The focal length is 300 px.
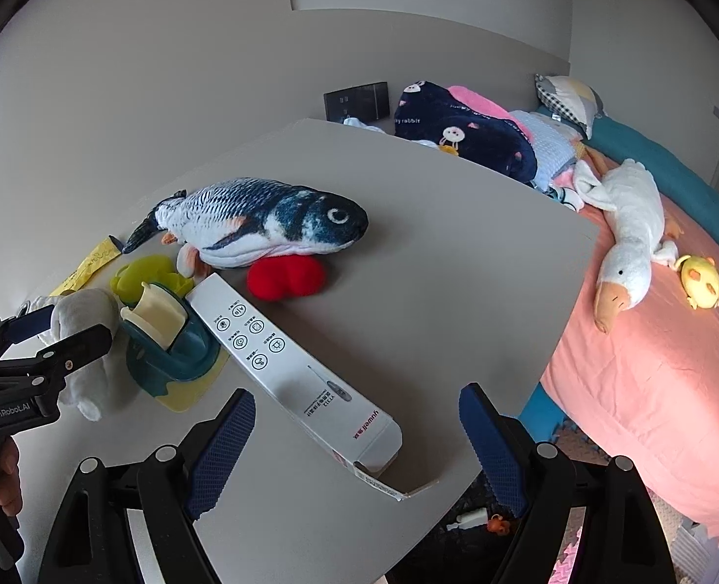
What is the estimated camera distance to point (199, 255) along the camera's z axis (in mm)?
193

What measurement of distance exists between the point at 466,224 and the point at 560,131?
1293 mm

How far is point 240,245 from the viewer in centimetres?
17.4

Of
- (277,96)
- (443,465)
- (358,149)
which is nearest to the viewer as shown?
(443,465)

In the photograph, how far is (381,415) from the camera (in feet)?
0.379

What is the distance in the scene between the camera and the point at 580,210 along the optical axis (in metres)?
0.703

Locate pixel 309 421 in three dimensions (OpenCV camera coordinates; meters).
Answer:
(-0.021, 0.053, 0.116)

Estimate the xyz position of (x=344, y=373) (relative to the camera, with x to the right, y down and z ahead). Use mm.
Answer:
(-8, 44, 159)

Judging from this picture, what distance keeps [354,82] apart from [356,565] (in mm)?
679

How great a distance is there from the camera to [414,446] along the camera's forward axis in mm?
131

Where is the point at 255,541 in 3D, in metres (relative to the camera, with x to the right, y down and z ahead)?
(-0.049, 0.117, 0.100)

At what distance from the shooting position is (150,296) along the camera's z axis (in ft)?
0.474

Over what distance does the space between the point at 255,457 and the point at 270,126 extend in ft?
1.619

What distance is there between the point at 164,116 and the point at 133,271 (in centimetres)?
28.5

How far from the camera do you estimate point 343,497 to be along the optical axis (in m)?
0.116

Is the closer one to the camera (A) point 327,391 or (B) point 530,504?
(B) point 530,504

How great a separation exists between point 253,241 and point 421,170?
214 mm

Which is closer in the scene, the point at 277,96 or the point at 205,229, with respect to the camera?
the point at 205,229

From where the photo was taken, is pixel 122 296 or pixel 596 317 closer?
pixel 122 296

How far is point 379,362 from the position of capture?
16.3cm

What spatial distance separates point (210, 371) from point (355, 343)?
0.090m

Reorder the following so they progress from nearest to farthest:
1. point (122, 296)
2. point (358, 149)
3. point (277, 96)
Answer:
point (122, 296), point (358, 149), point (277, 96)

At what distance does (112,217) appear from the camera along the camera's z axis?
1.053 feet
